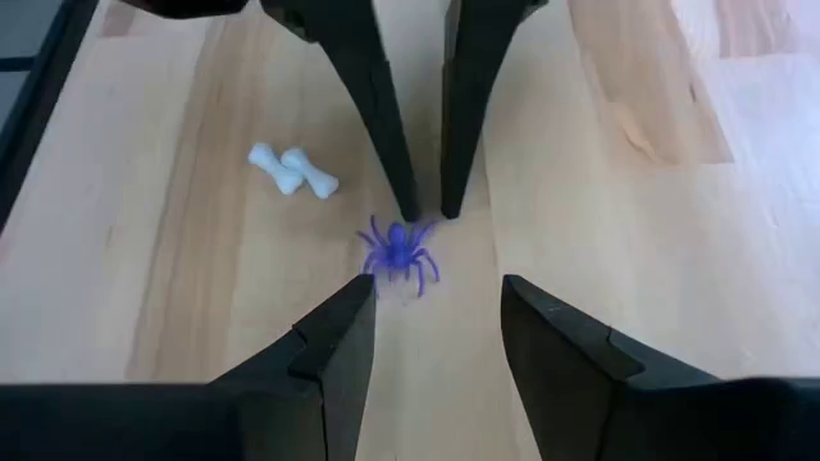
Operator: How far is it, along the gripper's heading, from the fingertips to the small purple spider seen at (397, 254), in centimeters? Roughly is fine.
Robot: 3 cm
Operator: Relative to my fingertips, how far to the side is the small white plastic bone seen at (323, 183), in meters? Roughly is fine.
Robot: left: 0.04 m
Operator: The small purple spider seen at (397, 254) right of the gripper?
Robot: no
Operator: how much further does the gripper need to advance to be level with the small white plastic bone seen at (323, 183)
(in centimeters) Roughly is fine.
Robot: 5 cm
